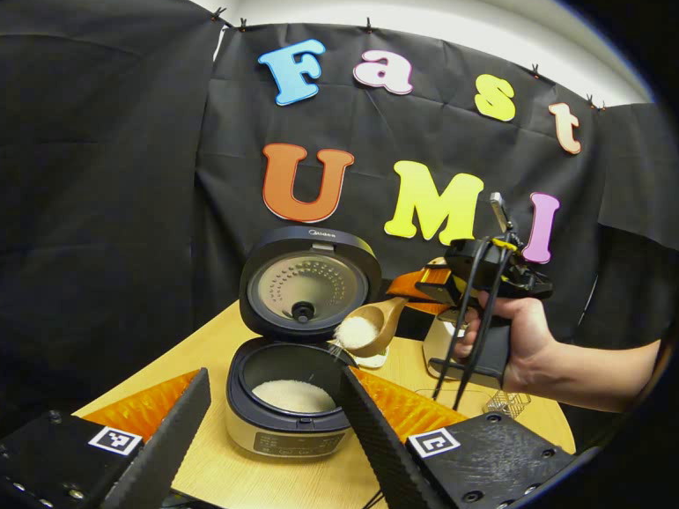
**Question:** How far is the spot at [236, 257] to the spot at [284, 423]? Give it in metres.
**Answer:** Roughly 0.782 m.

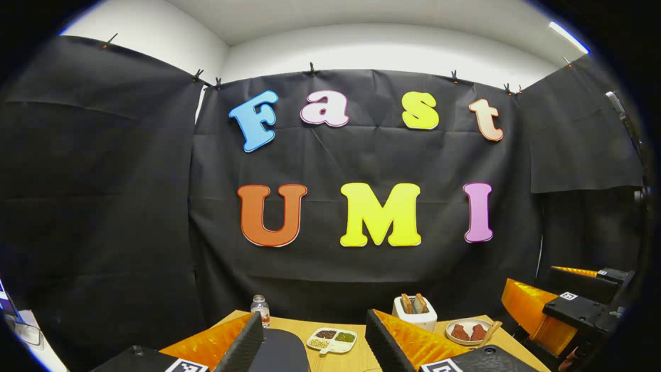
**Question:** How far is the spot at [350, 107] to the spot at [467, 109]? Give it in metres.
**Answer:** Roughly 0.611 m.

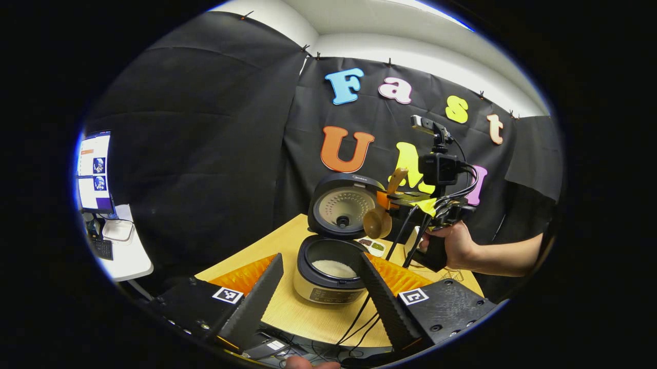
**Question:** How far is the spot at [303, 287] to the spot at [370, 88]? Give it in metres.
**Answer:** Roughly 1.199 m.

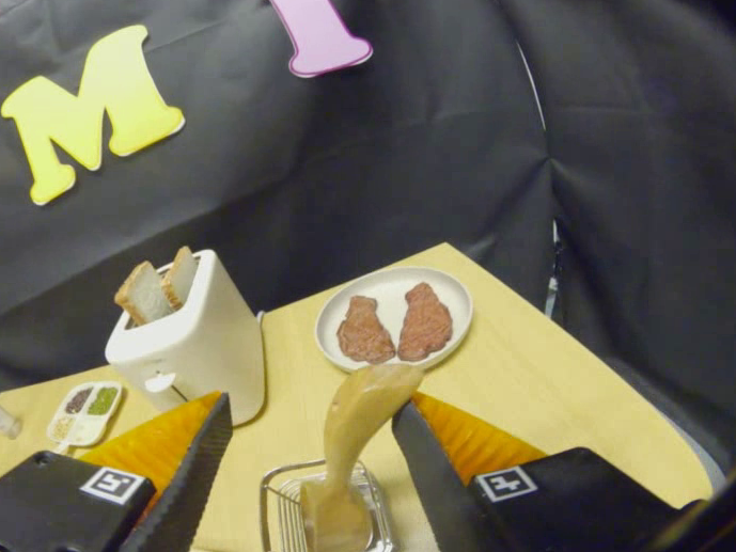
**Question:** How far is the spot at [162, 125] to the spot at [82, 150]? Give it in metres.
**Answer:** Roughly 0.177 m.

